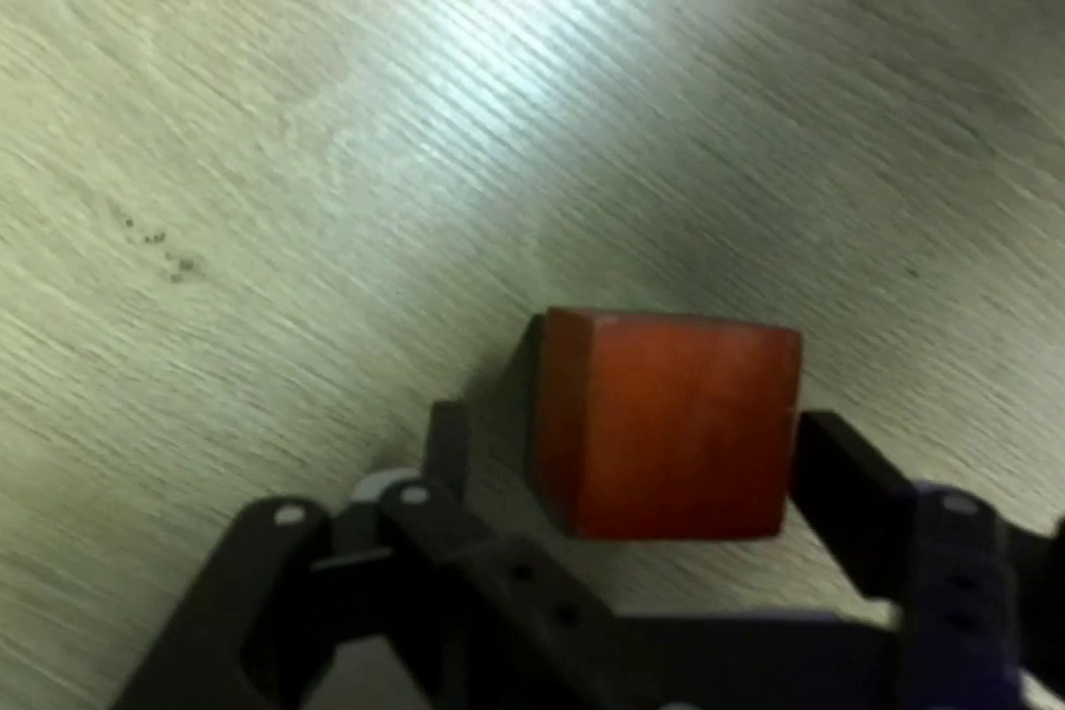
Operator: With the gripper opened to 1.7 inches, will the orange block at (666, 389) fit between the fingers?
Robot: no
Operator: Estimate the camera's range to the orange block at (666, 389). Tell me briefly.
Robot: In camera coordinates, the orange block at (666, 389) has a depth of 0.159 meters.
